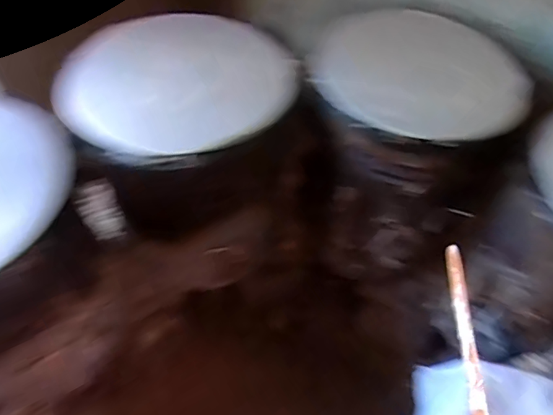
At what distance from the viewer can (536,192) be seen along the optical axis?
721 millimetres

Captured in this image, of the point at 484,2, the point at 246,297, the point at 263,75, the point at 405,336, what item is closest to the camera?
the point at 263,75

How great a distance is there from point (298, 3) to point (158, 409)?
118.5cm

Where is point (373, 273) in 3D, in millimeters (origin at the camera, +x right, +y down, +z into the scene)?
(227, 154, 1093)

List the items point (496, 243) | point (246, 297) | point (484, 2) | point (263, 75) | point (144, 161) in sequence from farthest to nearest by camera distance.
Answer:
point (246, 297) > point (484, 2) > point (496, 243) > point (263, 75) > point (144, 161)

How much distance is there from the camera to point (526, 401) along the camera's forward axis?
71.6cm

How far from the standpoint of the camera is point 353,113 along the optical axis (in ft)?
2.548

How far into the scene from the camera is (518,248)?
32.40 inches

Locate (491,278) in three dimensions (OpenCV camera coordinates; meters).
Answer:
(0.413, 0.136, 0.891)

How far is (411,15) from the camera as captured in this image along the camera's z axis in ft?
2.946

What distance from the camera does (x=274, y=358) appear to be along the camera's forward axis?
1.316 m

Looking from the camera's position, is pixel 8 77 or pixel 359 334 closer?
pixel 8 77

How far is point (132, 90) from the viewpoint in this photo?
0.766 meters

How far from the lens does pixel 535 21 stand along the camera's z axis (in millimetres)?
964

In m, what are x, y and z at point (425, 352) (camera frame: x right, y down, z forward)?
(0.381, 0.370, 1.186)

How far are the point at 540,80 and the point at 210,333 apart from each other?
991mm

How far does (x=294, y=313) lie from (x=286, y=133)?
0.606 metres

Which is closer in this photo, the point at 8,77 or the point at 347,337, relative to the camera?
the point at 8,77

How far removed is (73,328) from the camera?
2.752ft

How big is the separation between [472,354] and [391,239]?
0.515 metres

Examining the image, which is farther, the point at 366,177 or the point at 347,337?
the point at 347,337

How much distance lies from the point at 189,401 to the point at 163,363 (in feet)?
0.408

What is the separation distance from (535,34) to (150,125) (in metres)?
0.821
